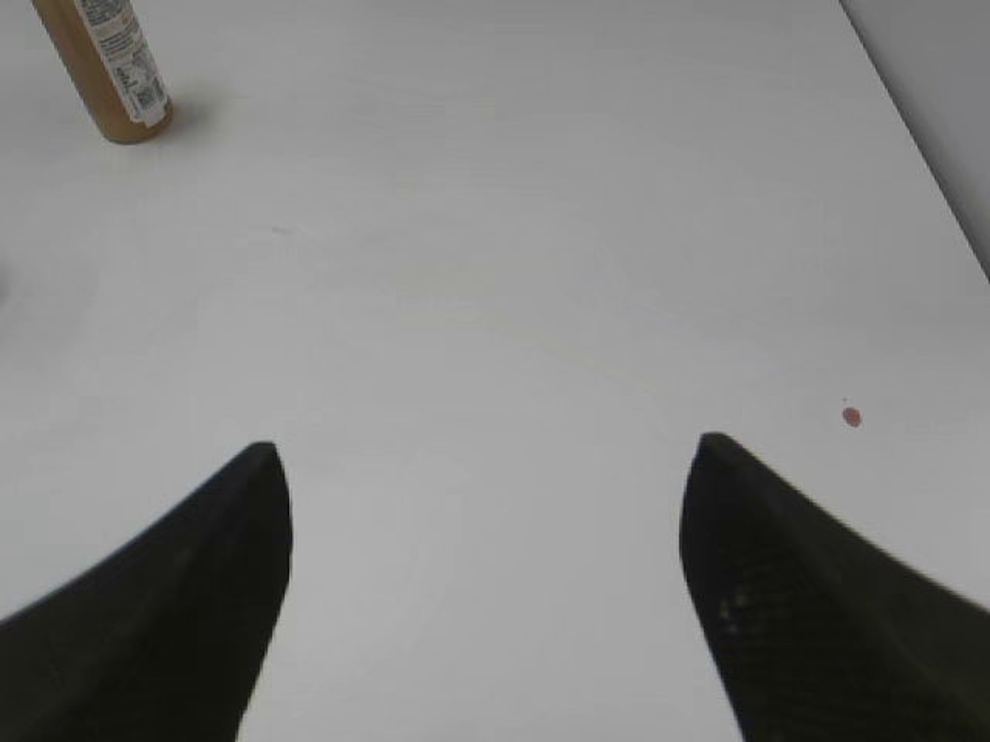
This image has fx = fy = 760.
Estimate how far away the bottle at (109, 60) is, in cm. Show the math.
Physical span ≈ 4.9 cm
Opposite edges: (73, 79), (145, 42)
Span in pixels = sqrt((145 - 73)^2 + (79 - 42)^2) = 81 px
Depth = focal length * physical span / span in pixels = 760 * 4.9 / 81 = 46.0 cm
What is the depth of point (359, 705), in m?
0.302
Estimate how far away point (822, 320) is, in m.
0.407
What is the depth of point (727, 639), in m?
0.105
